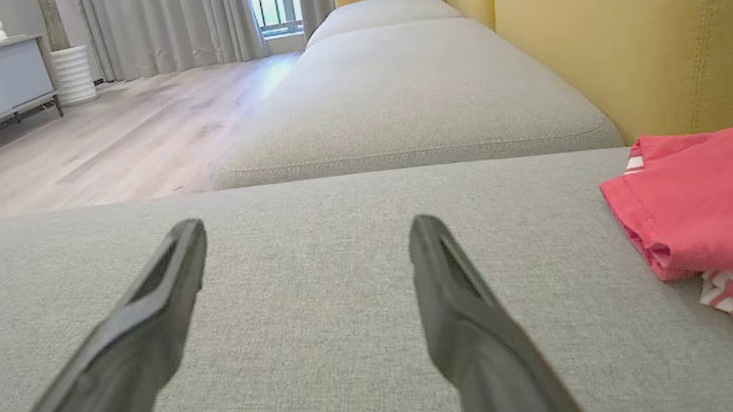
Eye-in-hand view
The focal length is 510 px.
Which has the larger distance to the camera, point (457, 69) or point (562, 242)? Use a full sentence.
In this photo, of point (457, 69) and point (562, 242), the more distant one is point (457, 69).

Could you estimate how much farther point (467, 109) is from the camera than point (501, 379), in mm? Roughly is fine. Use a full sentence.
Point (467, 109) sits deeper in the scene than point (501, 379), by 616 millimeters.

How far away from the viewer does point (0, 148) sit, in mm? Roughly is fine. Tell me briefly.
The camera's distance to point (0, 148) comes out to 2321 millimeters.

What distance is point (643, 310) from the camera at, in mm? Roughly is fine. Tell me briefly.
The z-distance from the camera to point (643, 310) is 276 millimeters.

How far away does point (247, 18) sit from the point where this was shot, in mm? Roughly is fine. Use a full sentence.
Relative to the camera, point (247, 18) sits at a depth of 3605 millimeters.

